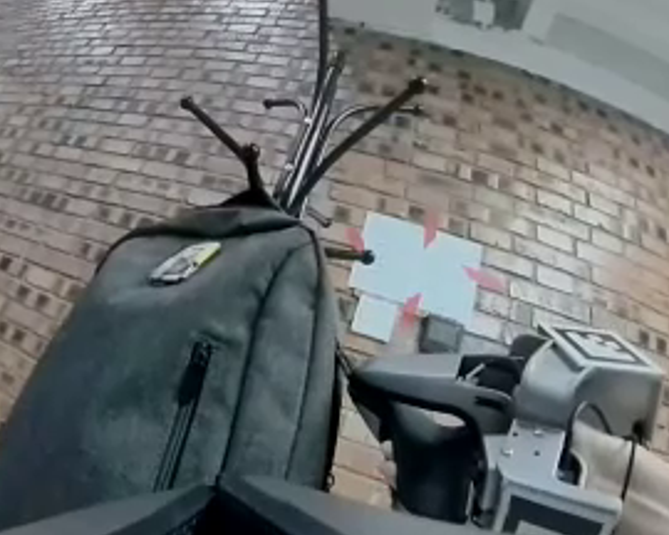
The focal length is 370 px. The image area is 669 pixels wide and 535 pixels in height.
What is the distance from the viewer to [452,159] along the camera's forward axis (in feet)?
3.548

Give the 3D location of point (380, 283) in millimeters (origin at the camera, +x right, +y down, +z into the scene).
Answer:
(107, 37, 903)

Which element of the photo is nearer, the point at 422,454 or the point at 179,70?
the point at 422,454

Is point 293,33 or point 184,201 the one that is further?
point 293,33

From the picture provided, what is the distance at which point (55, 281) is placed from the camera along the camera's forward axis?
31.00 inches

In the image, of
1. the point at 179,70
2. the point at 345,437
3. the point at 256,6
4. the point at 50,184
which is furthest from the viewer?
the point at 256,6

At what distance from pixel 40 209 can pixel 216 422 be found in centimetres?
105.1

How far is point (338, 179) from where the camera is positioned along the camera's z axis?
1012 millimetres

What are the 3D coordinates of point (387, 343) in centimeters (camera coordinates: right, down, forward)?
(12.2, 16.5, 84.9)

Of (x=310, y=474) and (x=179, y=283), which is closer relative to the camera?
(x=310, y=474)

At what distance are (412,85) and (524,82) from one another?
43.93 inches

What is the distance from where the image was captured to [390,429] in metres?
0.244

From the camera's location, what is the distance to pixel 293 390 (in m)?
0.237

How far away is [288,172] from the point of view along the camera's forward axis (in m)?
0.511

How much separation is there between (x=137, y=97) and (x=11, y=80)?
683mm

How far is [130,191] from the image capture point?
0.924 meters

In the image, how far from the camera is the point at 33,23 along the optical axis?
4.111 feet

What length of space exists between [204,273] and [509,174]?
1.041 m

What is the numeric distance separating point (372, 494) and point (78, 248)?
0.939 metres

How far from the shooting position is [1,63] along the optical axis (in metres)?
1.126

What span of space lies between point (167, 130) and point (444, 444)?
1112 mm

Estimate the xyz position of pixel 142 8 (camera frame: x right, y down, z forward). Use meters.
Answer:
(-0.730, -1.146, 1.298)

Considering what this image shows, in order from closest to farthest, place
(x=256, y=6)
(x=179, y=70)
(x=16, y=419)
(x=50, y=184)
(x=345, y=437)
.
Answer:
(x=16, y=419), (x=345, y=437), (x=50, y=184), (x=179, y=70), (x=256, y=6)
